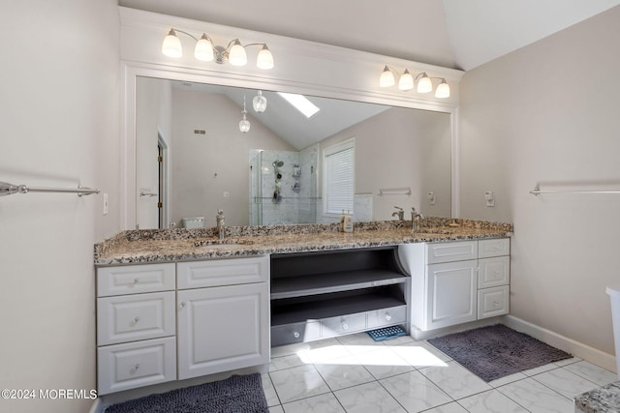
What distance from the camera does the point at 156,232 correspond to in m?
2.04

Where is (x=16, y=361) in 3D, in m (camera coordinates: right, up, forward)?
(-0.77, -0.41, 0.77)

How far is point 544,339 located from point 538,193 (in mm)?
1105

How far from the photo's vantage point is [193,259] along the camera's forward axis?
5.32 ft

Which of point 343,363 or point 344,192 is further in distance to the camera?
point 344,192

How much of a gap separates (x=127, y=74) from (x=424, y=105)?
8.09 ft

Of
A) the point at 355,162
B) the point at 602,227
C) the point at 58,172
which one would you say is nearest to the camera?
the point at 58,172

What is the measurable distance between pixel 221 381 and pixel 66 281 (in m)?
1.07

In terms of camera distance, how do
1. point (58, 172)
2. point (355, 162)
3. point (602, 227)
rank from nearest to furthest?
point (58, 172)
point (602, 227)
point (355, 162)

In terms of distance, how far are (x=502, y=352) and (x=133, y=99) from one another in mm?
3074

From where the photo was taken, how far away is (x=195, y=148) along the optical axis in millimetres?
2176

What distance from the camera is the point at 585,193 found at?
1.97 meters

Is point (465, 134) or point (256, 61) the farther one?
point (465, 134)

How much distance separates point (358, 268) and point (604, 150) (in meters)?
1.82

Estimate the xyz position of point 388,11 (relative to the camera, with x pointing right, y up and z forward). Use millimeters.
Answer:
(628, 1557, 2346)

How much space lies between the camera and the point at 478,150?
2764mm

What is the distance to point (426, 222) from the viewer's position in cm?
296

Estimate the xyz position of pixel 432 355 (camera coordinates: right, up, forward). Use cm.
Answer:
(86, -105, 207)

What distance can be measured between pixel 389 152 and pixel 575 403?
2484mm

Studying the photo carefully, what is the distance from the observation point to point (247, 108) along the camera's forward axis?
227 cm

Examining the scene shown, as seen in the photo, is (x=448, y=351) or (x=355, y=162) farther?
(x=355, y=162)

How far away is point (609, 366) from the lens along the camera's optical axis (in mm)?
1863

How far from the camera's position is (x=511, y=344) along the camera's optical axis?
220cm
